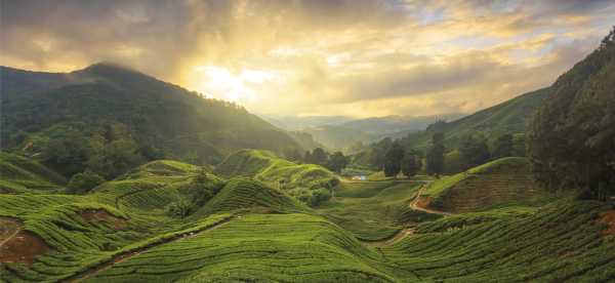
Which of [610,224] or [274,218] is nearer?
[610,224]

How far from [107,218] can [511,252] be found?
65.5m

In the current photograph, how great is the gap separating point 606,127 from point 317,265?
116 ft

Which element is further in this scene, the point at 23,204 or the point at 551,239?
the point at 23,204

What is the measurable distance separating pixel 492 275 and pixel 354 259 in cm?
1436

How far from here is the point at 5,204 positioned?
179ft

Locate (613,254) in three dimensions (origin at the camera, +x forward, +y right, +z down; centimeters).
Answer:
(2733, 2546, 942)

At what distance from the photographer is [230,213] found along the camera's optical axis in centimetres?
7050

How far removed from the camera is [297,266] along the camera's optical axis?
3366 cm

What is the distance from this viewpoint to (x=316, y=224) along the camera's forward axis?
5825cm

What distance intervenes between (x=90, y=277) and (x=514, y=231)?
49914mm

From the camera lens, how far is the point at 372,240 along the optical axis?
67.5 meters

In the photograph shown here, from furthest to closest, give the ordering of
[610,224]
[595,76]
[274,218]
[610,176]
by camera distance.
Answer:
[274,218] → [595,76] → [610,176] → [610,224]

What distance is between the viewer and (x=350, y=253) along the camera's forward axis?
143 ft

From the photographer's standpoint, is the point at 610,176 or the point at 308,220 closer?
the point at 610,176

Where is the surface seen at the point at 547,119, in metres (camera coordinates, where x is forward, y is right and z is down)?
(54.66, 40.00, -3.67)

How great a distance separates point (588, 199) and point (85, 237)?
70.0 metres

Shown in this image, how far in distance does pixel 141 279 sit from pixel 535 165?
63911 mm

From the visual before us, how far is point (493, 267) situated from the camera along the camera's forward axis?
35094 millimetres

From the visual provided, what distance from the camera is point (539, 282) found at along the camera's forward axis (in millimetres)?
27312

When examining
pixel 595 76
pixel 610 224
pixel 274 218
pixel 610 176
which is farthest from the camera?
pixel 274 218

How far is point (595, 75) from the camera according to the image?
2039 inches

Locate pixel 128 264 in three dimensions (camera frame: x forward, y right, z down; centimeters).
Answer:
(3950, -2151, 1473)
